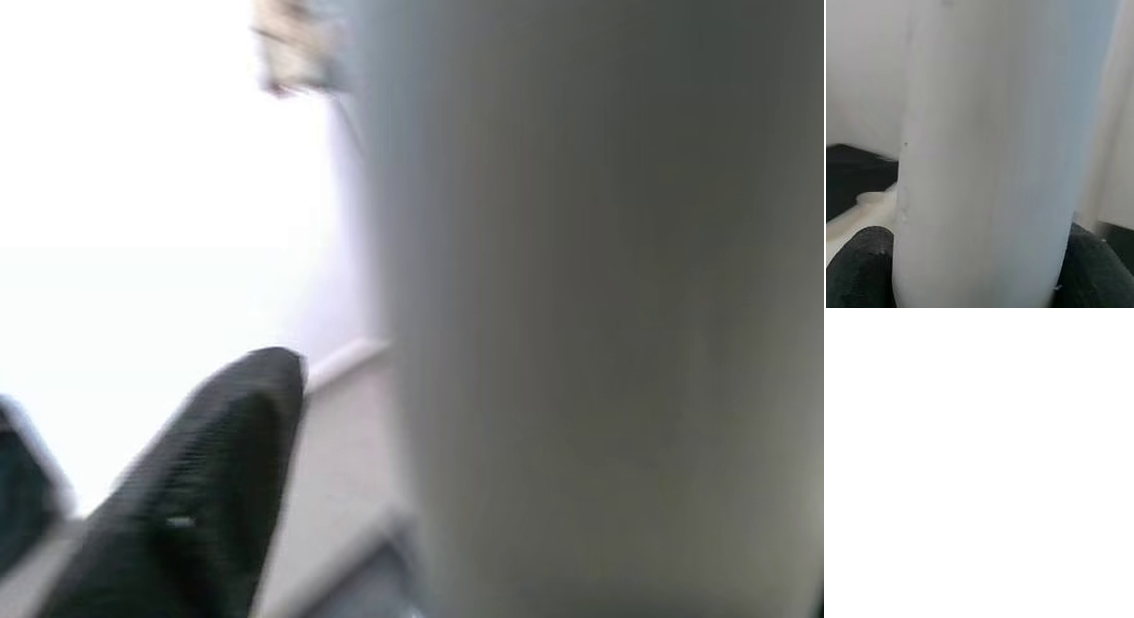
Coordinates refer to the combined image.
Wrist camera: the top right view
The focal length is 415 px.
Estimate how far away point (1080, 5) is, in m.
0.055
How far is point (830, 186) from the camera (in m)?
0.790
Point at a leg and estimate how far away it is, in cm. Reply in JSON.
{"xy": [997, 150], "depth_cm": 5.8}
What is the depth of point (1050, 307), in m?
0.071
